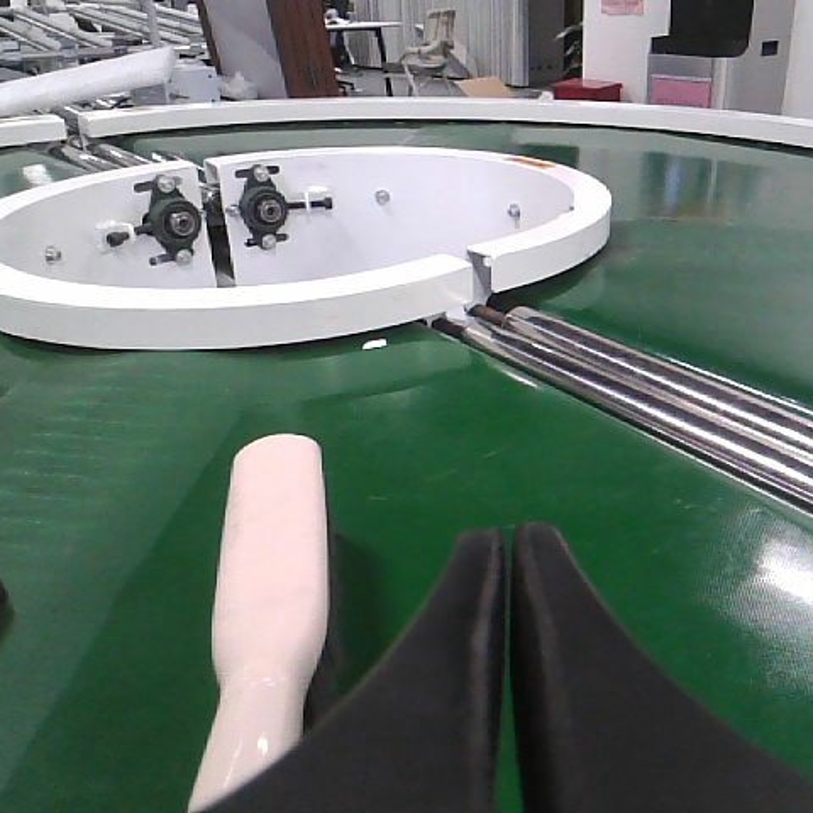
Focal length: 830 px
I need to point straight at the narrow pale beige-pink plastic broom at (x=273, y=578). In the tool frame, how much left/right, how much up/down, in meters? Move the gripper 0.077 meters to the left and 0.095 meters down.
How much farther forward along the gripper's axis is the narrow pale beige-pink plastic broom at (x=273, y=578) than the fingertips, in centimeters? I'd say 14.0 centimeters.
